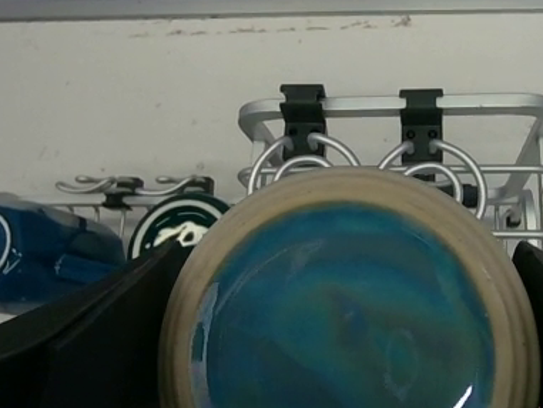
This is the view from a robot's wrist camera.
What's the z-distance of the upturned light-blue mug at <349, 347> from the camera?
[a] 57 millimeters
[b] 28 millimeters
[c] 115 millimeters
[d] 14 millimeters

c

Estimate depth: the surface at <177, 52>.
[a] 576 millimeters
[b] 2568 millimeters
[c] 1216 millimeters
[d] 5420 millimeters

a

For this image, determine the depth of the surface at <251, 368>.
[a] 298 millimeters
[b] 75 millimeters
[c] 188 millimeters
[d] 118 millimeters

d

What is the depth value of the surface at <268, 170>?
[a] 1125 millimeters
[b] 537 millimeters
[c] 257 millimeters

c

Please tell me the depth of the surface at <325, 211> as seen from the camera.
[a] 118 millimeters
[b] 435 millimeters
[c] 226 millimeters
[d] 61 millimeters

a

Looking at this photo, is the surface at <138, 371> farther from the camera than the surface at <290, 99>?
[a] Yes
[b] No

b

